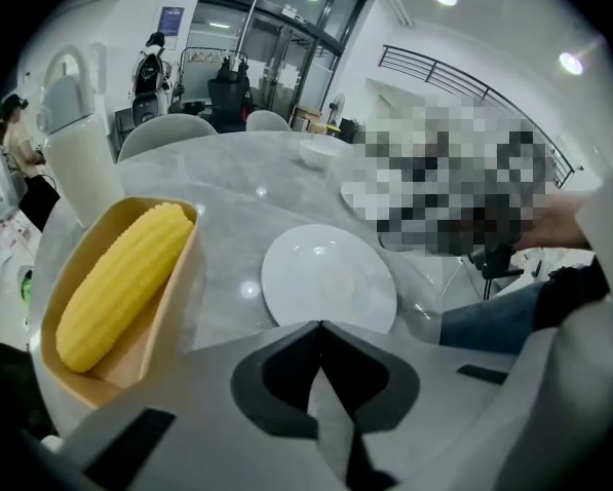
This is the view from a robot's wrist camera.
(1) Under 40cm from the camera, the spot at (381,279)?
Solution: Yep.
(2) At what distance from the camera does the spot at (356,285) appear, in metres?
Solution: 0.172m.
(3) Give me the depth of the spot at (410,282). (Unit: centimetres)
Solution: 19.8cm.
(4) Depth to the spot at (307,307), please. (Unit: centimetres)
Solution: 14.1cm.
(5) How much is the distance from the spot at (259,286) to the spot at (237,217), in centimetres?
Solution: 10.0cm.
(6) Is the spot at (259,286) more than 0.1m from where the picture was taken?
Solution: Yep.
